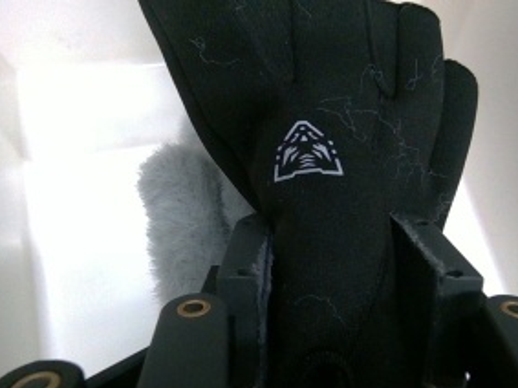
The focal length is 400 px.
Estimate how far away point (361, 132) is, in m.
0.099
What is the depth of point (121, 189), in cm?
18.8
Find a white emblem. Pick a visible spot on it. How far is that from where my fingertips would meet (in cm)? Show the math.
Where the fingertips would meet: at (330, 246), depth ≈ 11.4 cm
White emblem: at (308, 152), depth ≈ 9.4 cm
Ahead = object depth − fingertip depth = 9.4 − 11.4 = -2.0 cm
Right of the fingertips ≈ -0.7 cm
Down from the fingertips ≈ -2.3 cm
Straight-line distance = √(ahead² + right² + down²) = √((-2.0)² + (-0.7)² + (-2.3)²) = 3.1 cm
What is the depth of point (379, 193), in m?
0.094
